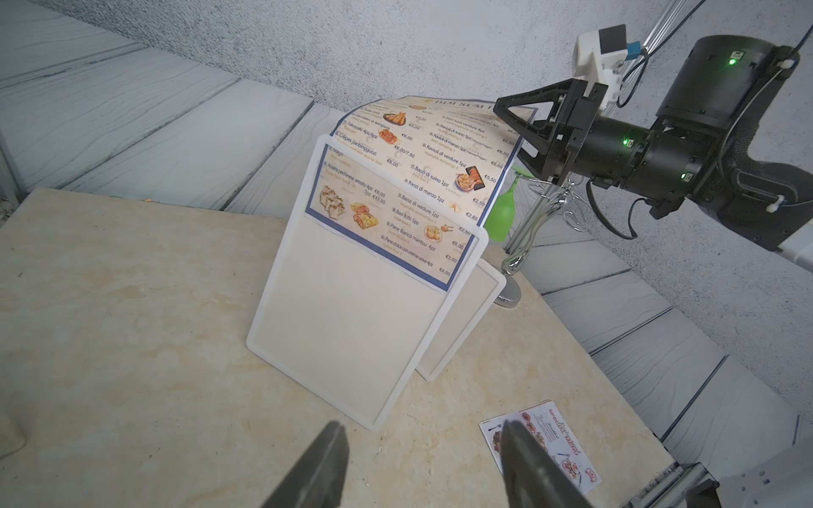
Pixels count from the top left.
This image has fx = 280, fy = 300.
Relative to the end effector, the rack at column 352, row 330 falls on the left.
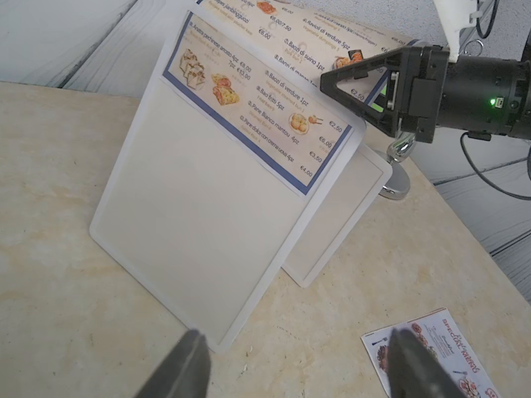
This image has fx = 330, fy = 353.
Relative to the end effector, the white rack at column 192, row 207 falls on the left.
